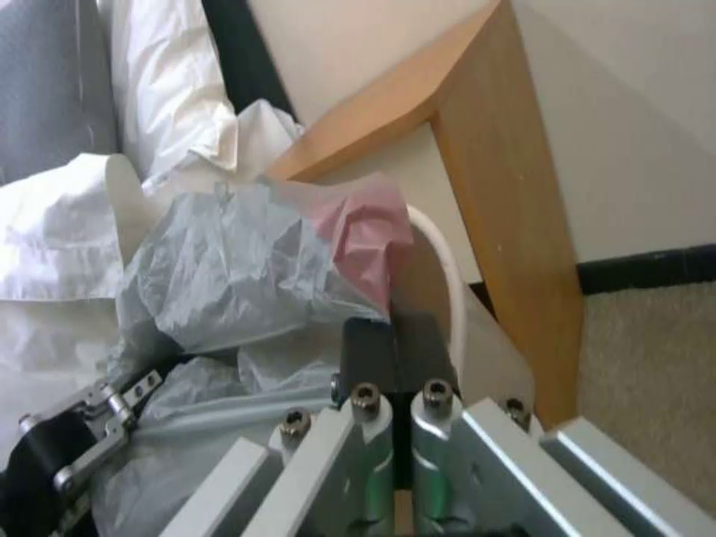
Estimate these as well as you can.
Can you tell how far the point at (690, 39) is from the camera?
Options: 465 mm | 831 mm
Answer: 465 mm
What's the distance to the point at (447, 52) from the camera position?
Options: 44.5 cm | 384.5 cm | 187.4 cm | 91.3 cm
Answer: 44.5 cm
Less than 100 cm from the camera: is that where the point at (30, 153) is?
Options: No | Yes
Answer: Yes
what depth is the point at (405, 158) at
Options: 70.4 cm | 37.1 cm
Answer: 37.1 cm
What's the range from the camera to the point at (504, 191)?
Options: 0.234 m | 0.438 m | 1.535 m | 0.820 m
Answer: 0.438 m
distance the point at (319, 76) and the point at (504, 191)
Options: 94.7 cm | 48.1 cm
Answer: 48.1 cm
